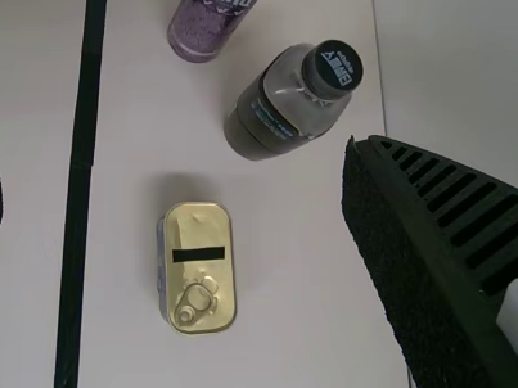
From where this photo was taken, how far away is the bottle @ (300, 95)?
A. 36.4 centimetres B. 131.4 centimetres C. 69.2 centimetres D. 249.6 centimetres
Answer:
A. 36.4 centimetres
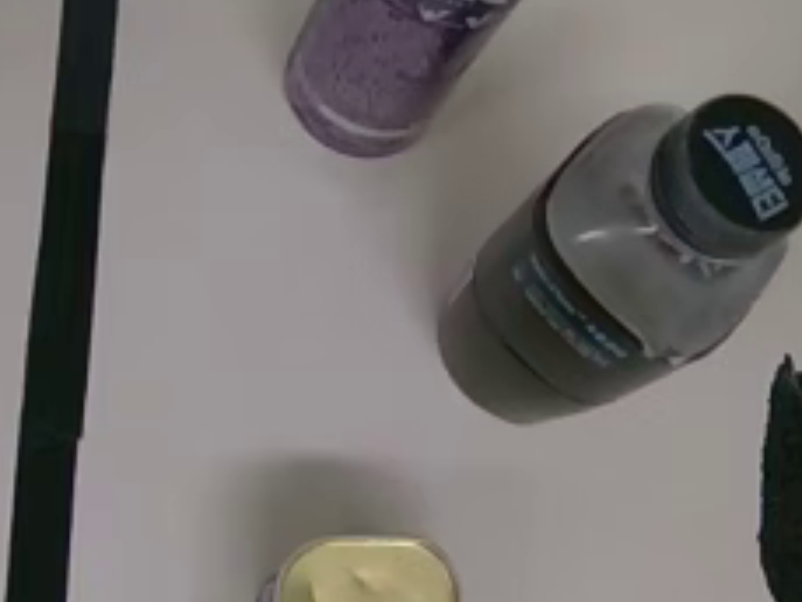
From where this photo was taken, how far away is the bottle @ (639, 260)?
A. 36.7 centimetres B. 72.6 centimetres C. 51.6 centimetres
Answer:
A. 36.7 centimetres
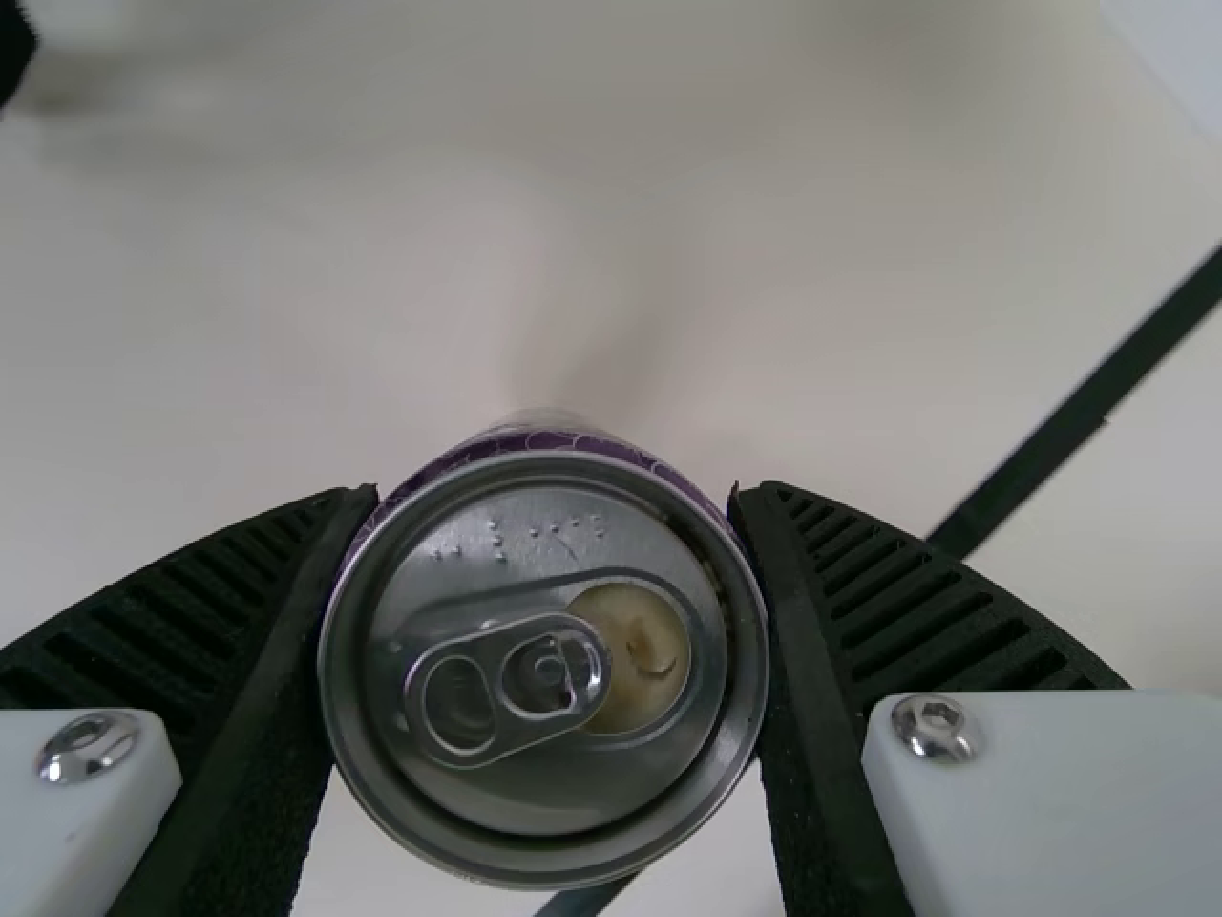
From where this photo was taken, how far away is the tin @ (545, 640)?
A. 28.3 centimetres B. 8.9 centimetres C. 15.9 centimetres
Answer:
B. 8.9 centimetres
